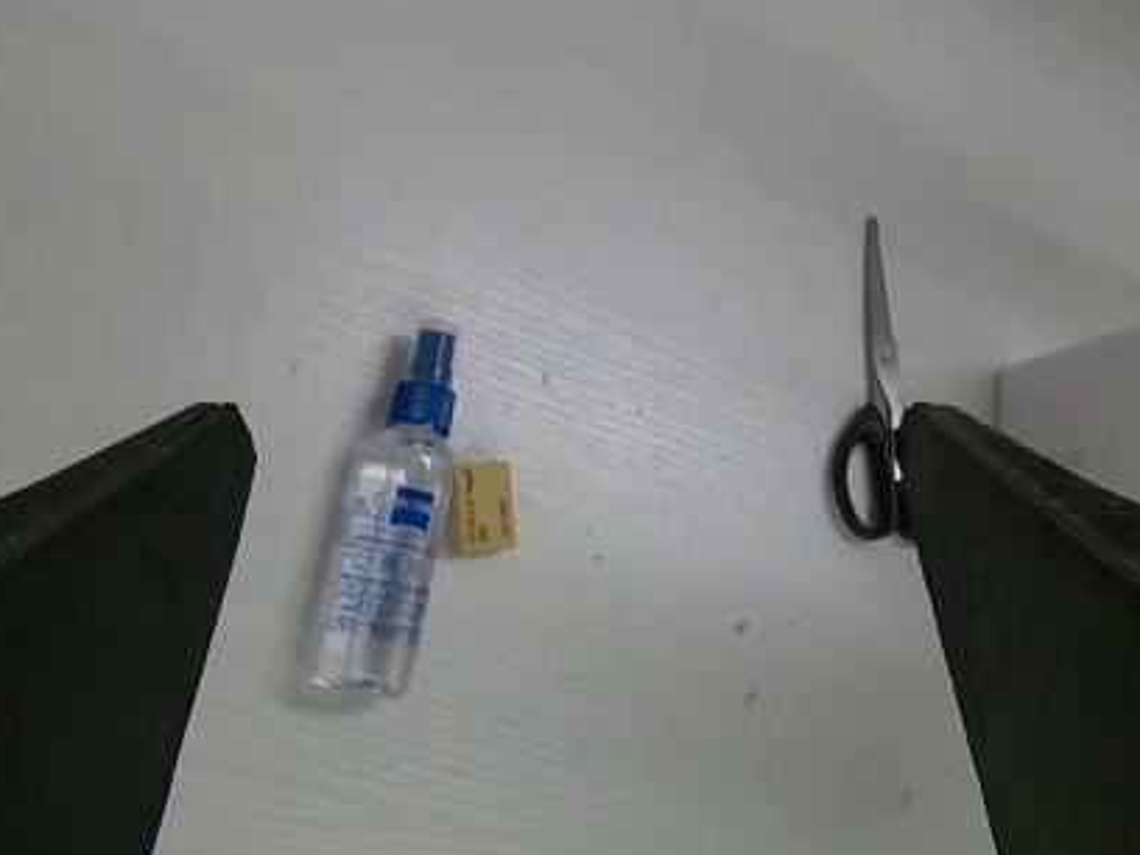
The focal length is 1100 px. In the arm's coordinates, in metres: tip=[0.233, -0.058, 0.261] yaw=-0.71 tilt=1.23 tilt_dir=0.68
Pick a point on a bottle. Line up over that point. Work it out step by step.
Bottle: at (364, 638)
Spot straight below the gripper: (264, 558)
Offset right in the picture ≈ 0.031 m
Offset up in the picture ≈ -0.026 m
Picture right, in the arm's axes = (cos(yaw), sin(yaw)) = (cos(-0.71), sin(-0.71)) = (0.758, -0.652)
Picture up, in the arm's axes = (-sin(yaw), cos(yaw)) = (0.652, 0.758)
Move = offset right × picture right + offset up × picture up = 0.031 × (0.758, -0.652) + (-0.026) × (0.652, 0.758) = (0.007, -0.040) m
Target = tip + move = (0.233, -0.058) + (0.007, -0.040) = (0.240, -0.098) m
Distance to move = √(0.007² + (-0.040)²) = 0.041 m
Lined up already (within 0.02 m)? 0.041 ≥ 0.02, so no
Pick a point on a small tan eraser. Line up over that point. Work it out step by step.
Small tan eraser: at (481, 507)
Spot straight below the gripper: (264, 558)
Offset right in the picture ≈ 0.074 m
Offset up in the picture ≈ 0.020 m
Picture right, in the arm's axes = (cos(yaw), sin(yaw)) = (cos(-0.71), sin(-0.71)) = (0.758, -0.652)
Picture up, in the arm's axes = (-sin(yaw), cos(yaw)) = (0.652, 0.758)
Move = offset right × picture right + offset up × picture up = 0.074 × (0.758, -0.652) + 0.020 × (0.652, 0.758) = (0.069, -0.033) m
Target = tip + move = (0.233, -0.058) + (0.069, -0.033) = (0.302, -0.091) m
Distance to move = √(0.069² + (-0.033)²) = 0.076 m
Lined up already (within 0.02 m)? 0.076 ≥ 0.02, so no
